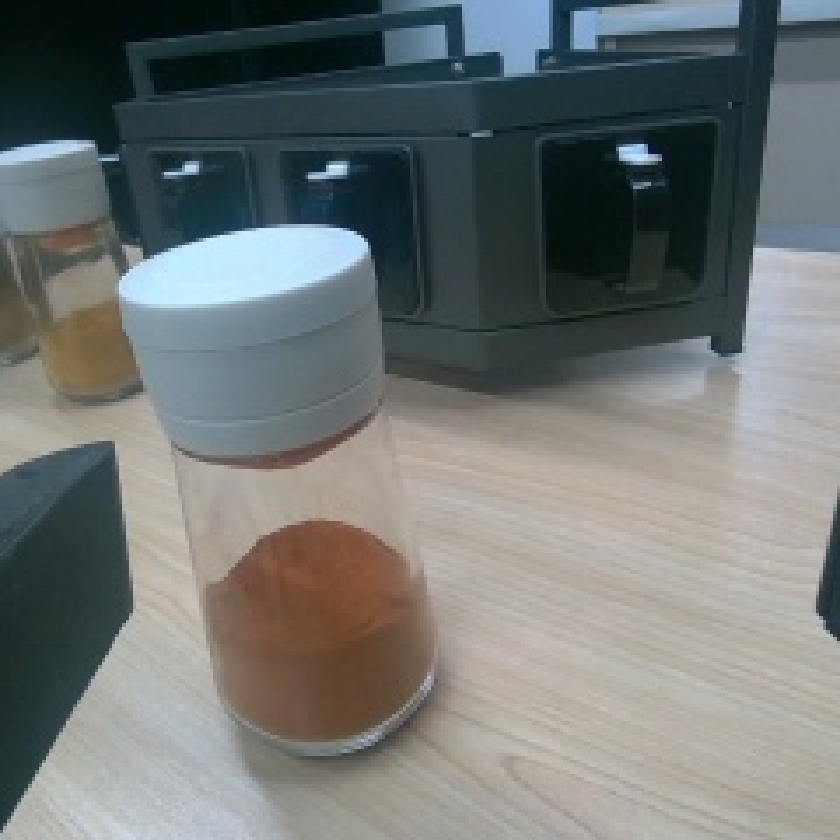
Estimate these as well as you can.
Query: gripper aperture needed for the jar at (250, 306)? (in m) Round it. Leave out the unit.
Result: 0.06
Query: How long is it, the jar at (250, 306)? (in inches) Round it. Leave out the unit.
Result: 6
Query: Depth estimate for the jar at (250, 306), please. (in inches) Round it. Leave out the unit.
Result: 7
